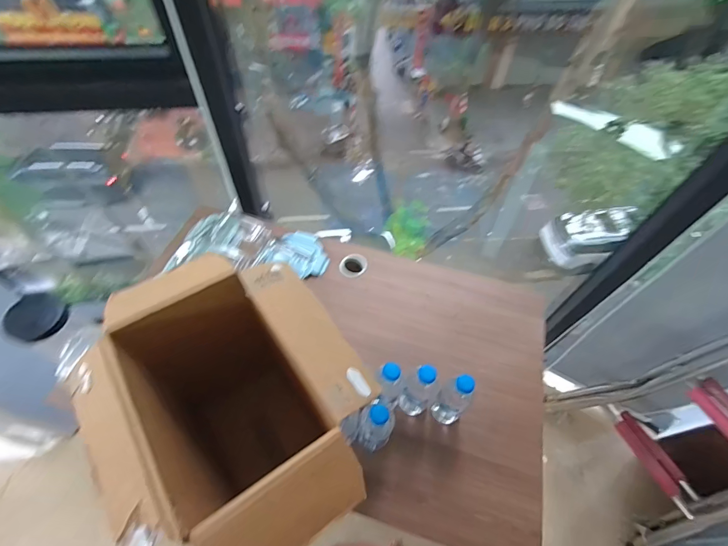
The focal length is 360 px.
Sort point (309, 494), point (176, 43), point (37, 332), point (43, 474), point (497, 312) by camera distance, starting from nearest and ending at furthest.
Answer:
point (309, 494), point (37, 332), point (176, 43), point (497, 312), point (43, 474)

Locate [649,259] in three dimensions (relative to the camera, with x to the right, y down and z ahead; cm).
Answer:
(76.3, -3.7, 96.5)

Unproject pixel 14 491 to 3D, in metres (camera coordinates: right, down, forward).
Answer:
(-1.135, 0.710, 1.173)

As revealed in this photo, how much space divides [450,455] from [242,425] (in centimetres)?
40.8

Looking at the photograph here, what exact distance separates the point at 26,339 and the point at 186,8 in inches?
25.46

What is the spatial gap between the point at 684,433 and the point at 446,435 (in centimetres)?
112.2

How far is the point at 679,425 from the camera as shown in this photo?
1310mm

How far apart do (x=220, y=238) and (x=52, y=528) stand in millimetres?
1113

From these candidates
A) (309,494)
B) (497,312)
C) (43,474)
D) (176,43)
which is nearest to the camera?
(309,494)

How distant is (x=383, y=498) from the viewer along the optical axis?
67.4 centimetres

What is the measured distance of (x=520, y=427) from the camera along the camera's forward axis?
71.4 centimetres

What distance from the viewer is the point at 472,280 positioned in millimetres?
1007

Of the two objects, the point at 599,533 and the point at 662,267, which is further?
the point at 599,533

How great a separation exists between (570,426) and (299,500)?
1.39 meters

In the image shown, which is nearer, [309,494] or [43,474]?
[309,494]

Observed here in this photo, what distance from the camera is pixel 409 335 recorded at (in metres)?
0.84

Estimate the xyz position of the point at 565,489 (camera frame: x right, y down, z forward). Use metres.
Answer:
(0.744, 0.797, 1.331)

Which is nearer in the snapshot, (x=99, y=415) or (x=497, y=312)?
(x=99, y=415)

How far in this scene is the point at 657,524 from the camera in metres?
1.12

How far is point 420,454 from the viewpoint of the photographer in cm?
71.8

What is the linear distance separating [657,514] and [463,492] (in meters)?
0.97

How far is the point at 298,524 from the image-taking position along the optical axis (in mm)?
354

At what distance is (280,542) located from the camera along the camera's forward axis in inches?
13.66
